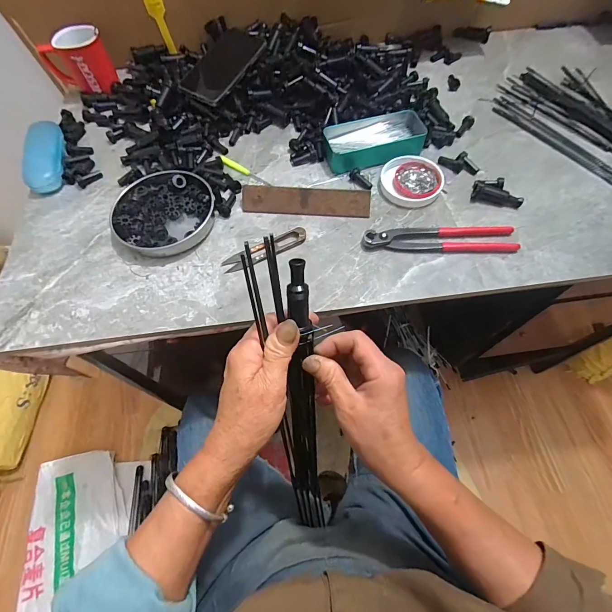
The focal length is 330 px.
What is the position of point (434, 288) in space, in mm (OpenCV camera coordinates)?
(162, -22, 420)

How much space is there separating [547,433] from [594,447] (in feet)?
0.495

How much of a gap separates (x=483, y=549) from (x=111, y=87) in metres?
0.875

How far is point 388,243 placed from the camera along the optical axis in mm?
448

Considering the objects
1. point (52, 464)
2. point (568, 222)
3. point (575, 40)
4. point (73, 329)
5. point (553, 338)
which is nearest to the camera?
point (73, 329)

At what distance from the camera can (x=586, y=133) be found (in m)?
0.562

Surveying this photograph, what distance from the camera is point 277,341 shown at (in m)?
0.273

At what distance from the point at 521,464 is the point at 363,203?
107.5 cm

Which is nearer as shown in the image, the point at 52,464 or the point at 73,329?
the point at 73,329

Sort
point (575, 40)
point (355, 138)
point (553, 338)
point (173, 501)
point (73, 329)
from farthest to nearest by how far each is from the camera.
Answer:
1. point (553, 338)
2. point (575, 40)
3. point (355, 138)
4. point (73, 329)
5. point (173, 501)

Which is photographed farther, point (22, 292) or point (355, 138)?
point (355, 138)

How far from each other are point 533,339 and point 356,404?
156.9cm

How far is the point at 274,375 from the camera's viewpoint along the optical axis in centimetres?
26.2

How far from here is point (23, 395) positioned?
107.7cm

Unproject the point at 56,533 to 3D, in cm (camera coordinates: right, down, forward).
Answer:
(-72.2, 66.0, 96.5)

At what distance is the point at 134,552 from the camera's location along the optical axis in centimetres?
23.7

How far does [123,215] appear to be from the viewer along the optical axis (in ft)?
1.529

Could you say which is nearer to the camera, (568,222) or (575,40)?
(568,222)

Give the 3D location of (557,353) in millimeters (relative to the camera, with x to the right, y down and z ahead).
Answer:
(858, 161, 1137)

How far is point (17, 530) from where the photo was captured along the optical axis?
1.022m

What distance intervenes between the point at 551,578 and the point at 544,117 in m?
0.675

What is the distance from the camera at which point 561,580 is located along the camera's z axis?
10.01 inches

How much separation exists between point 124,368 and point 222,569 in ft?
1.400
